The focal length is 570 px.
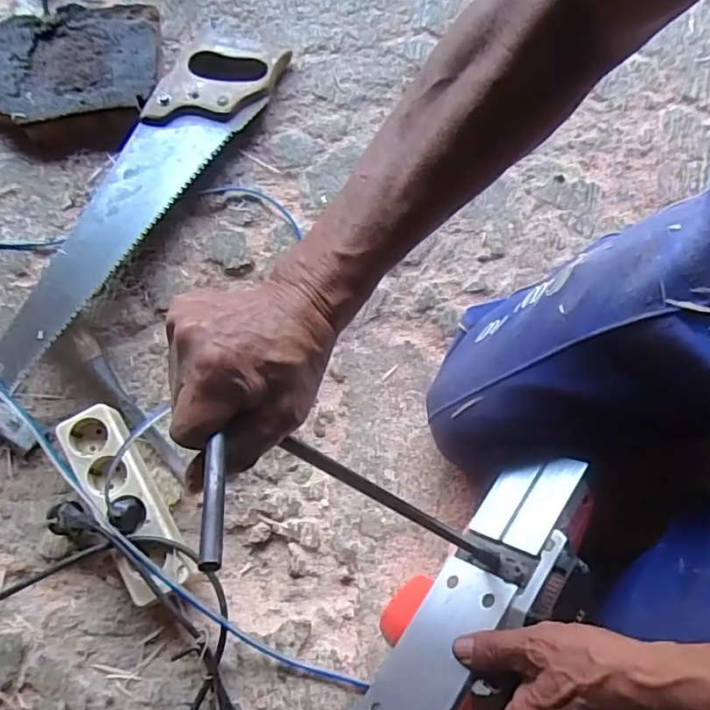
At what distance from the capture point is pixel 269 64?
70.5cm

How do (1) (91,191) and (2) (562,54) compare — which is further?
(1) (91,191)

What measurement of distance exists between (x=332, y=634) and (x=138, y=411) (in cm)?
30.4

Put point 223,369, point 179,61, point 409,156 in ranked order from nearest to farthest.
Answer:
point 223,369, point 409,156, point 179,61

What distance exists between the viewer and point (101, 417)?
0.565m

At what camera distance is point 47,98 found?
2.263 ft

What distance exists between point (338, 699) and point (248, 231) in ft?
1.663

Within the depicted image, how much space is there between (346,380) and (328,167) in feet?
0.858

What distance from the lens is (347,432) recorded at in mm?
605

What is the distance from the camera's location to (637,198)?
2.246 ft

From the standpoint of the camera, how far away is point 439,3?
772mm

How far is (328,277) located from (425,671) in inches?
12.34

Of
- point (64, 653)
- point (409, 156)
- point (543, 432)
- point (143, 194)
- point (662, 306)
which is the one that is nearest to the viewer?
point (409, 156)

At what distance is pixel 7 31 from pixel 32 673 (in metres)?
0.730

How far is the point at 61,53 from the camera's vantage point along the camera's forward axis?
28.27 inches

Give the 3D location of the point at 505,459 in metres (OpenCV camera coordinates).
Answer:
(0.137, 0.096, 0.508)

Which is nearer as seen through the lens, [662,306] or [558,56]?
[558,56]

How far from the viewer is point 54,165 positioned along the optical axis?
700 millimetres

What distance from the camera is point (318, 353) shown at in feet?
1.040

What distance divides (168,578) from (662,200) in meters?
0.685

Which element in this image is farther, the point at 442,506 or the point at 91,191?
the point at 91,191

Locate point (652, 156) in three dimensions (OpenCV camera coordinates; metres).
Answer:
(0.359, -0.236, 0.697)

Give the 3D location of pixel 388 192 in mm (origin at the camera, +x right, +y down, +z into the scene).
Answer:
(19, -88, 319)
